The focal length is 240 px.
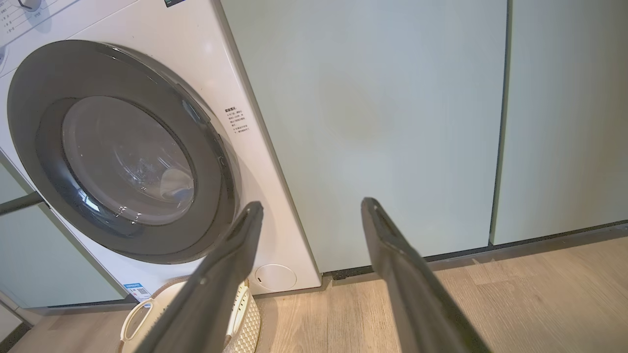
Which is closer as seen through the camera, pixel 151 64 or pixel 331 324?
pixel 151 64

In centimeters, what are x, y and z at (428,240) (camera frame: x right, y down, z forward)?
(26.8, 14.9, 54.5)

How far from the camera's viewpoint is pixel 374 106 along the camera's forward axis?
0.40 meters

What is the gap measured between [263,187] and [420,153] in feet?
1.02

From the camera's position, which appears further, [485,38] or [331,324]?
[331,324]

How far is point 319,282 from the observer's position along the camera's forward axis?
0.63 metres

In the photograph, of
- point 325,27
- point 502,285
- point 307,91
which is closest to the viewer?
point 325,27

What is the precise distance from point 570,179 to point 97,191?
1022 millimetres

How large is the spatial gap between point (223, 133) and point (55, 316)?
3.780 ft

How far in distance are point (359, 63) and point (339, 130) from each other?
113mm

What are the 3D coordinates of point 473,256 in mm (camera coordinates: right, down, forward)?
(429, 214, 621)

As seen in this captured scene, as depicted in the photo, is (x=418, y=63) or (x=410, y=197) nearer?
(x=418, y=63)

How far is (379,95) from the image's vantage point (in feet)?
1.29

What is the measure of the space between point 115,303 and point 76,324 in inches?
7.94

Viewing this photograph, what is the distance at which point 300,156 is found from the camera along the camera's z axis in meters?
0.45

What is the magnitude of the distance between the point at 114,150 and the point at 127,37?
0.24 meters

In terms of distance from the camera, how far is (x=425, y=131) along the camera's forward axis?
421 mm

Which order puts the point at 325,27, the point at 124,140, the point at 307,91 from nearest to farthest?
the point at 325,27, the point at 307,91, the point at 124,140

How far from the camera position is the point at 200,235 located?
1.682 ft

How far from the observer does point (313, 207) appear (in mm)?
508

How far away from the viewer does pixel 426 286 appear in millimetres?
64

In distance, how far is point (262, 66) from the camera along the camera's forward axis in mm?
376

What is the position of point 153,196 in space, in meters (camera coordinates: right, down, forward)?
(-0.358, 0.046, 0.533)
